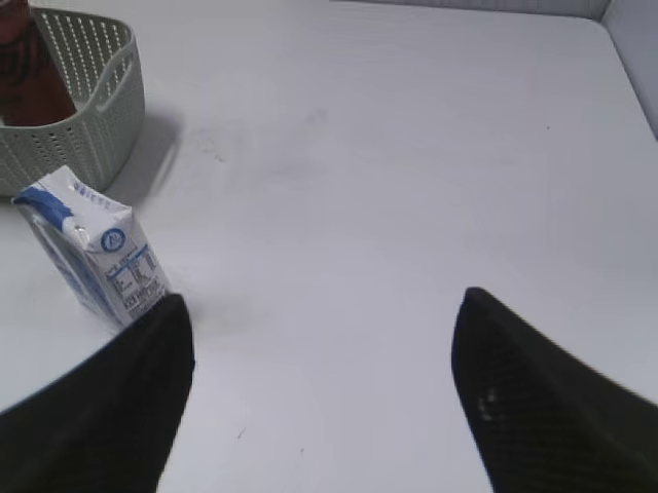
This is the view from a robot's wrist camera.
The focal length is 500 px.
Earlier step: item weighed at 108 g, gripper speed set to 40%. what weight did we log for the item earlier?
108 g
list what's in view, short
grey basket, dark red object in it, white-and-blue pack, two black gripper fingers, white tabletop
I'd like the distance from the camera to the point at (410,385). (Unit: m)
0.327 m
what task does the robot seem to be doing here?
It looks like a tabletop pick-and-place, probably sorting items into the container.
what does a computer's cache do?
It keeps recently or often used data close at hand so it can be fetched faster.
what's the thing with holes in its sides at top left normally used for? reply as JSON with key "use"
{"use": "holding and storing small items"}
